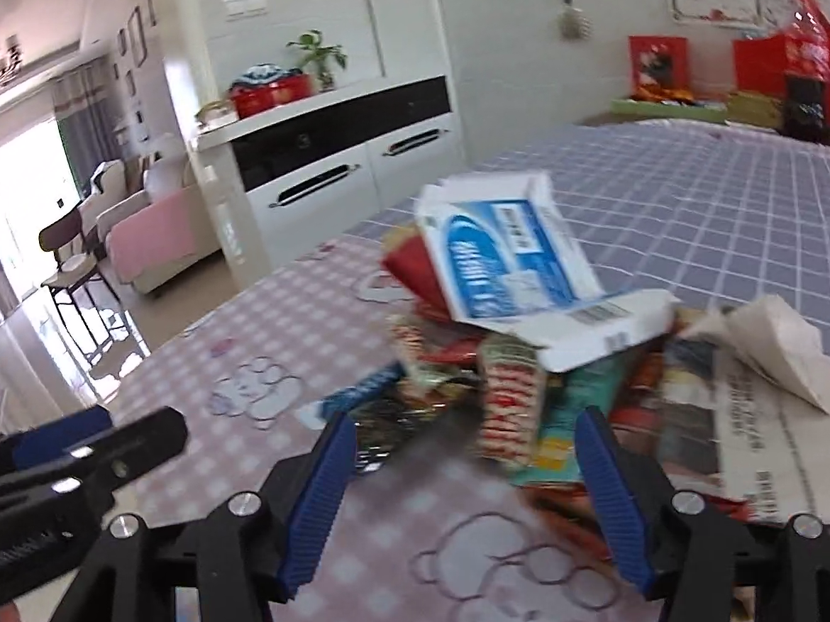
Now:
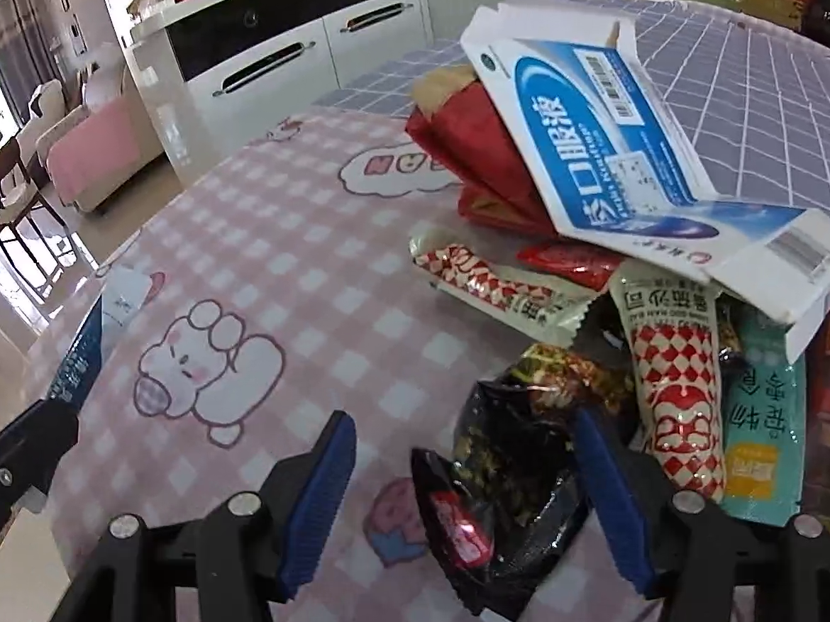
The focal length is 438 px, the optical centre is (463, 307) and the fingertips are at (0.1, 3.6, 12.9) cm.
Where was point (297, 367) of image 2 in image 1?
[308, 393]
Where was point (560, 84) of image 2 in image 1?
[476, 231]
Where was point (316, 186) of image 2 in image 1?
[338, 294]
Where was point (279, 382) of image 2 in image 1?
[299, 400]
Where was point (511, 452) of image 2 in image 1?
[399, 439]
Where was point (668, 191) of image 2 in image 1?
[551, 293]
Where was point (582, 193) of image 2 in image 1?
[476, 298]
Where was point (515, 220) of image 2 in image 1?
[442, 316]
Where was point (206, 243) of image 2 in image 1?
[262, 324]
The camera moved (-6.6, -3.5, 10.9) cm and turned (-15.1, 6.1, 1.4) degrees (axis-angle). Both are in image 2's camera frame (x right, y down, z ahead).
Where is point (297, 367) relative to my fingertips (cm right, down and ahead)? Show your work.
In image 1: (308, 393)
Lens distortion: small
Corrected for the turn = (308, 393) rotated by (15.1, -6.1, -1.4) degrees = (257, 282)
Parallax in y = 282 − 367 = -85 px
Pixels from centre = 282 − 307 = -25 px
Depth = (focal length × move down − pixels from centre × move ahead) ÷ parallax = (438 × (-3.5) − (-25) × 10.9) ÷ (-85) = (-1533 − (-272.5)) ÷ (-85) = -1260.5 ÷ (-85) = 14.8 cm
Right of the camera ≈ -5.9 cm
Down from the camera ≈ 2.2 cm
From the fingertips = (right, down, depth) − fingertips = (-5.9, 2.2, 14.8) − (0.1, 3.6, 12.9) = (-6.0, -1.4, 1.9) cm
If I closed now, would that point be between the fingertips? no
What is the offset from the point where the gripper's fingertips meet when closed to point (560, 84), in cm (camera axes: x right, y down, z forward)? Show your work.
In image 1: (476, 231)
Lens distortion: too large to triangulate
Depth ≈ 16.9 cm
Right of the camera ≈ 4.2 cm
Down from the camera ≈ -9.7 cm
From the fingertips = (right, down, depth) − fingertips = (4.2, -9.7, 16.9) − (0.1, 3.6, 12.9) = (4.1, -13.3, 4.0) cm
If I closed now, would that point be between the fingertips? no
